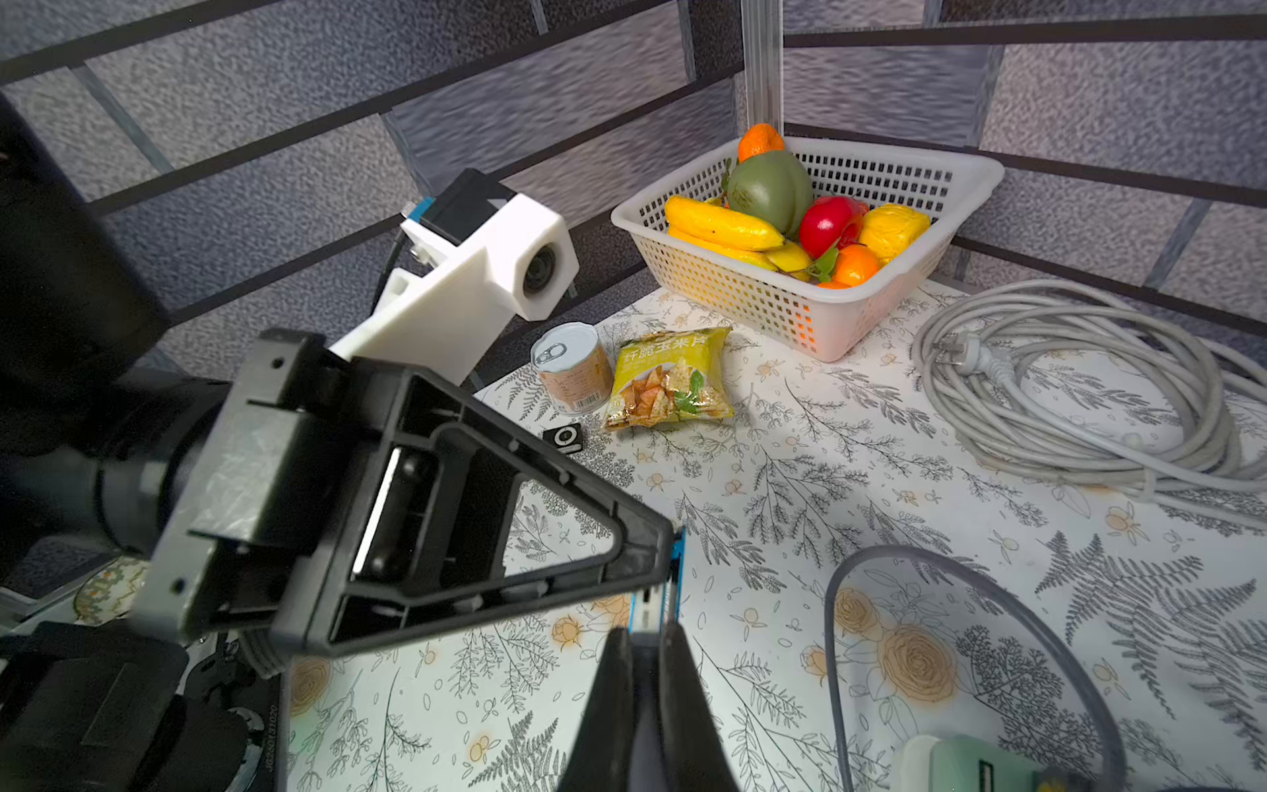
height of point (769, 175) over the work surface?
116 mm
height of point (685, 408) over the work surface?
29 mm
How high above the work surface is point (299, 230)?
209 mm
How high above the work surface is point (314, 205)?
223 mm
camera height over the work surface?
323 mm
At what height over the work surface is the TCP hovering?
223 mm
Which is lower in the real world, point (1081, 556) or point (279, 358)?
point (1081, 556)
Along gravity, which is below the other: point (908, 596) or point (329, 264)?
point (908, 596)
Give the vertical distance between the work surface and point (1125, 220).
75 mm
